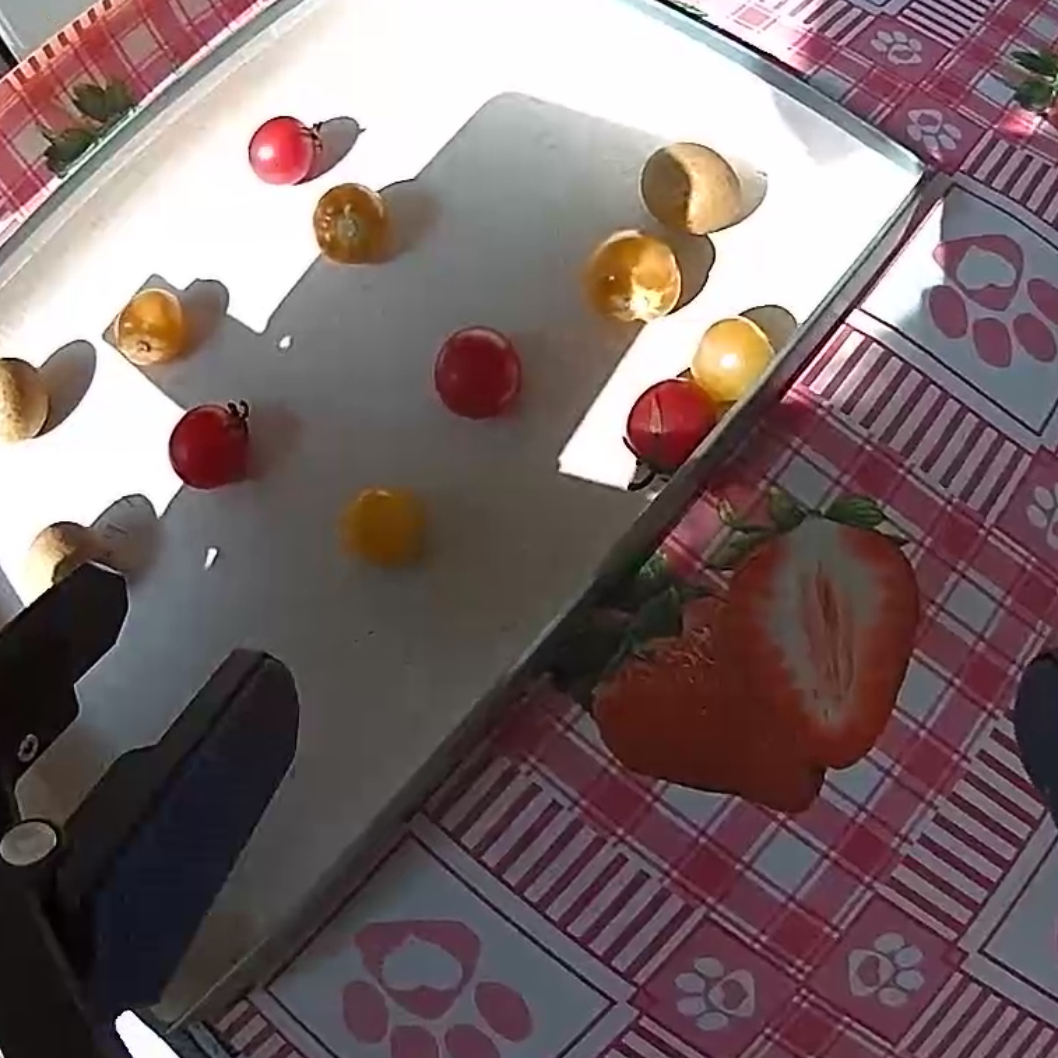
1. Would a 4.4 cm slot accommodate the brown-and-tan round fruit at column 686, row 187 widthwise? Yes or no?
yes
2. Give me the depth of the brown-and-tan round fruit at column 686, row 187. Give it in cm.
23.2 cm
